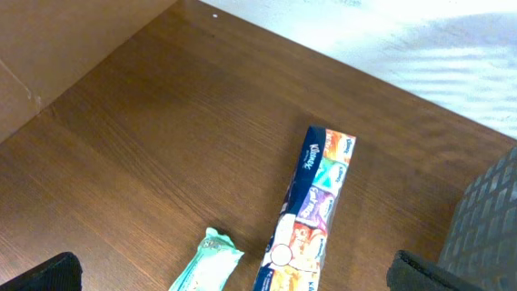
In the plane normal to the approach direction, the tool must move to align with the pale green wipes packet by 6.3 cm left and 23.4 cm down.
The side offset from the fingertips to the long colourful tissue pack at (x=293, y=263) works out to 5.7 cm right.
Along where the gripper points, the separation between its tips and the long colourful tissue pack at (x=293, y=263) is 19.9 cm.
The forward offset of the pale green wipes packet from the gripper's fingertips along the gripper's pointing direction is 19.4 cm.
